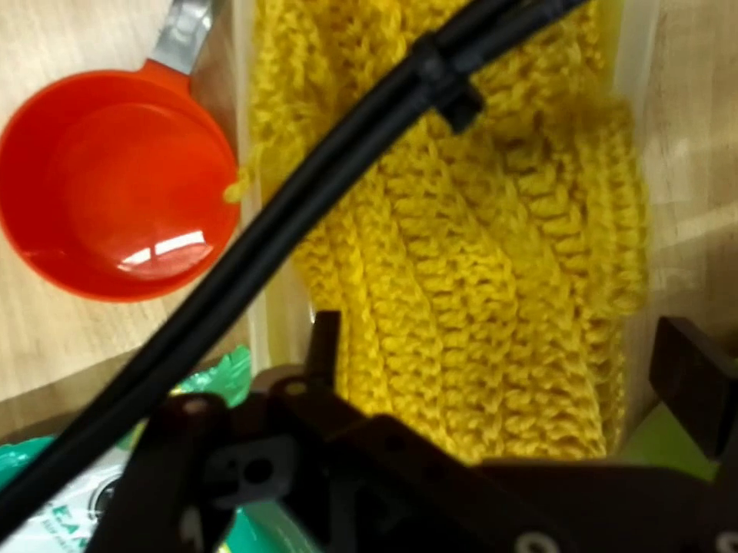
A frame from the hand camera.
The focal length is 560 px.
The cloth at column 462, row 262 has a depth from the camera of 0.169 meters.
Judging by eye, point column 232, row 34 is 0.211 meters from the camera.
Looking through the camera, point column 54, row 184 is about 0.210 meters away.
Taking depth into account, the cloth at column 462, row 262 and point column 34, row 365 are 0.191 meters apart.
The range from the camera to point column 53, row 157 is 0.207 meters.
The picture puts point column 34, row 365 at a depth of 0.246 meters.
